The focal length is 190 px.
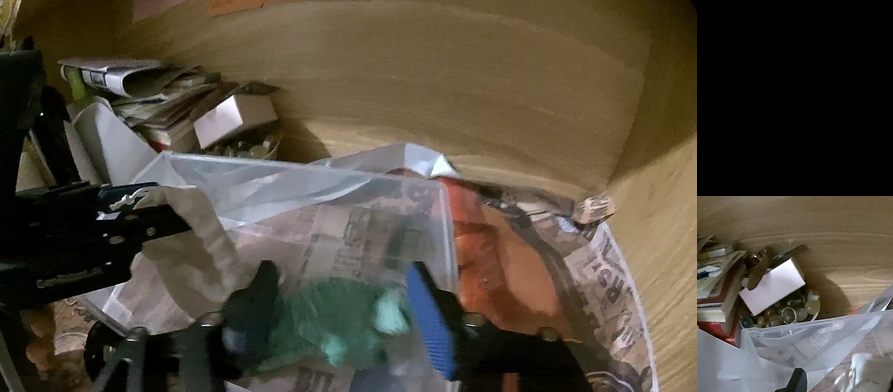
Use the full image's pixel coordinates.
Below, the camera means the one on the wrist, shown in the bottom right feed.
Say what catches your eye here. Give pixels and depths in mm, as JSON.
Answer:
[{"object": "wooden back wall", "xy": [875, 245], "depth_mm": 253}, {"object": "small box", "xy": [772, 287], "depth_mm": 209}]

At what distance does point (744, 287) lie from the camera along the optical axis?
219 millimetres

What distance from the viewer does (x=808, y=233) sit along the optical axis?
0.248m

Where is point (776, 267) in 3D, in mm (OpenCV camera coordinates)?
(-21, -29, 202)

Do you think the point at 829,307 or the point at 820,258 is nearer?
the point at 820,258

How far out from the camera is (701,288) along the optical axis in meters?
0.155

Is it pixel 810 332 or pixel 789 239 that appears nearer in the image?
pixel 810 332

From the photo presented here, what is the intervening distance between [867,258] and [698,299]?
233 mm

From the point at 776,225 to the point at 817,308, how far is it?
0.407ft

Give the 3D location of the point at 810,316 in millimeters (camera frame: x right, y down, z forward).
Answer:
(19, 28, 229)

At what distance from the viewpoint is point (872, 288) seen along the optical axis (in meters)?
0.295

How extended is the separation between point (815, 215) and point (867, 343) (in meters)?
0.183

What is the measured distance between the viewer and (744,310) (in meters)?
0.225

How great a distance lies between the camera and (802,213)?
23.2 centimetres

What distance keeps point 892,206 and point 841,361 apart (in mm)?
221

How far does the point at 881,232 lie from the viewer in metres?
0.242

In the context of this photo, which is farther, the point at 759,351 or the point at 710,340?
the point at 710,340

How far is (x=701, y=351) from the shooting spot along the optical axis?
17.5cm
